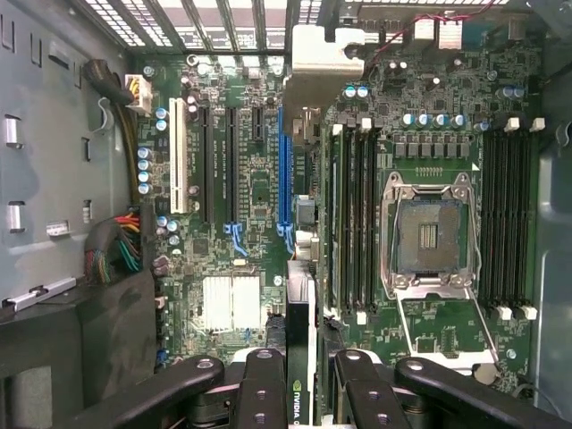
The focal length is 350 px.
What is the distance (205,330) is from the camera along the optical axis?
28.4 centimetres

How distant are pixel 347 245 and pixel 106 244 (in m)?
0.172

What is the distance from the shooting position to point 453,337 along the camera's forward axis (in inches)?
11.45

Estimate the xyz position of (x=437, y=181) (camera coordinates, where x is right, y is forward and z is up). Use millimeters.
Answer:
(122, 282, 30)

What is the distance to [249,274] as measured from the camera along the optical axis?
0.281 metres

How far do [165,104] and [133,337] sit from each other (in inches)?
6.80

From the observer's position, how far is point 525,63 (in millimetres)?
279

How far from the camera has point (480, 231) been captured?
285 millimetres

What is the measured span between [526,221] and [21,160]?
34.2cm

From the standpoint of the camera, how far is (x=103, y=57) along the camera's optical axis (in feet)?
0.773

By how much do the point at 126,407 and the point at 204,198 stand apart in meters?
0.207

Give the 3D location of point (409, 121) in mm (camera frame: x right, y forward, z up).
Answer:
(96, 271, 75)

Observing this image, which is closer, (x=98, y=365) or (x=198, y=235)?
(x=98, y=365)

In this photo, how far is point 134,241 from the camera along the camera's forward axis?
0.255 metres

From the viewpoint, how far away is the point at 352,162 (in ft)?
0.910

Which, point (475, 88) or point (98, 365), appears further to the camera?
point (475, 88)

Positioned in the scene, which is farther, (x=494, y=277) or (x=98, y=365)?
(x=494, y=277)
